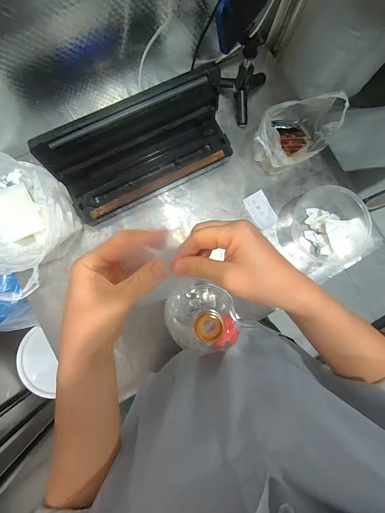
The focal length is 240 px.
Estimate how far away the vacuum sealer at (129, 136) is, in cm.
50.9
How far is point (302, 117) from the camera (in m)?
0.49
